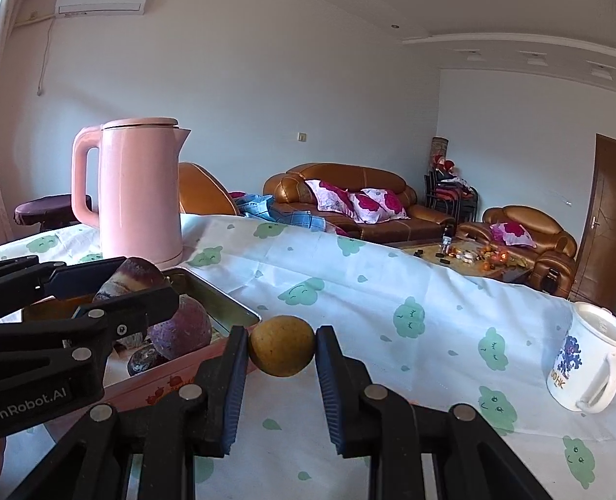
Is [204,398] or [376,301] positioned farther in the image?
[376,301]

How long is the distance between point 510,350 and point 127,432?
0.40 meters

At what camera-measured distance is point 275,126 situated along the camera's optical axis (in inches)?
106.88

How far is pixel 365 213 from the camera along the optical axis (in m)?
2.67

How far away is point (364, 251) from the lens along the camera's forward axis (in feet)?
1.41

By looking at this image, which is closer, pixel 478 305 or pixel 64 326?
pixel 64 326

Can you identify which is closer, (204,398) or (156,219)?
(204,398)

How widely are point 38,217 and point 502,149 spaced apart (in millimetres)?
5010

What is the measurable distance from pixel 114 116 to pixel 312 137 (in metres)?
1.95

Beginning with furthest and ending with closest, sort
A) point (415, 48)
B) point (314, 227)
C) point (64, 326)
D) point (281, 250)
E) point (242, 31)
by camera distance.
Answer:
1. point (415, 48)
2. point (242, 31)
3. point (314, 227)
4. point (281, 250)
5. point (64, 326)

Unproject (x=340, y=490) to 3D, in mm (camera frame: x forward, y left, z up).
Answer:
(144, -25, -151)

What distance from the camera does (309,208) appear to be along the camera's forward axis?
7.850 feet

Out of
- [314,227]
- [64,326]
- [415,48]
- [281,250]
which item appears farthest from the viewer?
[415,48]

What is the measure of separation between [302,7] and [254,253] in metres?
3.26

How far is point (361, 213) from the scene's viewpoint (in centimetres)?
264.9

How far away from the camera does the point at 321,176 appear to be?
285.7 cm

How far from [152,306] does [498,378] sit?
0.33 meters

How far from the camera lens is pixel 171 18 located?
1799 millimetres

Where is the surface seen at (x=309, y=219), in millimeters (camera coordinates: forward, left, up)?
(1697, -11, 174)

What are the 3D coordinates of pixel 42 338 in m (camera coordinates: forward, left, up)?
(0.071, 0.093, -0.031)

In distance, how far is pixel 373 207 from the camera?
2790 millimetres

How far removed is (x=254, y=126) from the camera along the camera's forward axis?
102.37 inches

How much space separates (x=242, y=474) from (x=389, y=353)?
192 mm
